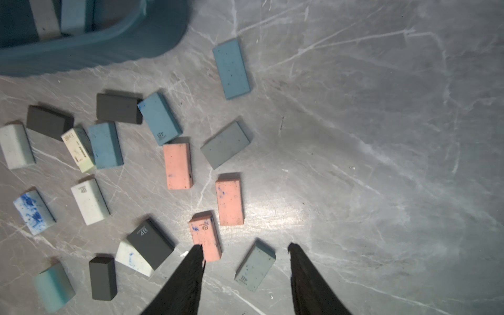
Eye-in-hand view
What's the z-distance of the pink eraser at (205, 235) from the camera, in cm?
About 18.6 centimeters.

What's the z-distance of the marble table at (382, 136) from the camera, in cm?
About 16.7 centimeters.

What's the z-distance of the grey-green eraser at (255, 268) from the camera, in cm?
About 18.6 centimeters.

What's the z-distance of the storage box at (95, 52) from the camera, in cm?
About 13.8 centimeters.

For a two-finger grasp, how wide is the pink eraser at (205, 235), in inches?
About 1.1 inches.

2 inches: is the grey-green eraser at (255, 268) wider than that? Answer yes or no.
No.

